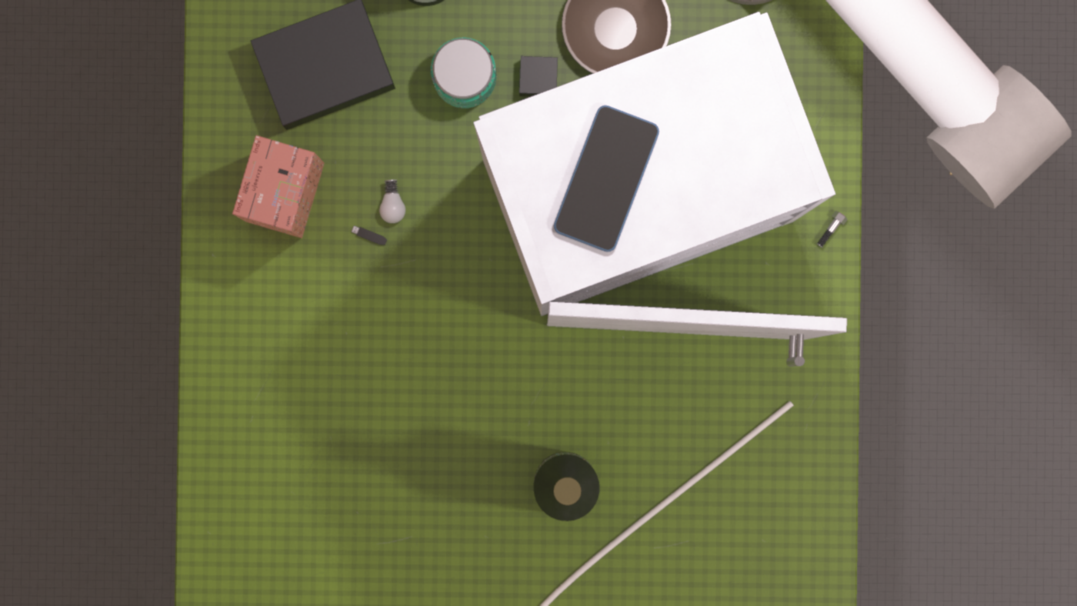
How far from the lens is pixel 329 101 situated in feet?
12.38

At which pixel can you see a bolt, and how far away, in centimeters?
[831,228], 382.2 centimeters

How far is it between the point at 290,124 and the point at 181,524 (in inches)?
19.67

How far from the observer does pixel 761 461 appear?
3.83m

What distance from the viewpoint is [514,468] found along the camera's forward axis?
3.83 m

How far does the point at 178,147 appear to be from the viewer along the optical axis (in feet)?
14.86

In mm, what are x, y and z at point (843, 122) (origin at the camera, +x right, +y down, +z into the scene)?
(368, -218, 3838)

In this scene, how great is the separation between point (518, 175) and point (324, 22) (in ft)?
1.90

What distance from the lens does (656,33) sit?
12.541 feet

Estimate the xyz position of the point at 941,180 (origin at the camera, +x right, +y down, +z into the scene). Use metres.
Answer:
(0.573, -0.175, 4.527)

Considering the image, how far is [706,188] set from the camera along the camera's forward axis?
328.7 centimetres

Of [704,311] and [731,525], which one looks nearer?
[704,311]

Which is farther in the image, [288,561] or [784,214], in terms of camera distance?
[288,561]

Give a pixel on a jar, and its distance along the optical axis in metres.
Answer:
(463, 72), 3.732 metres

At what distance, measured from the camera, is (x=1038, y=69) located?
14.867 ft

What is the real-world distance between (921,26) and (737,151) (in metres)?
0.27

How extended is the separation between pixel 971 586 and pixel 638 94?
1.46 metres

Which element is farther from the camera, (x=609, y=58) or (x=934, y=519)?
(x=934, y=519)

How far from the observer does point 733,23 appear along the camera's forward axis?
3.29 meters
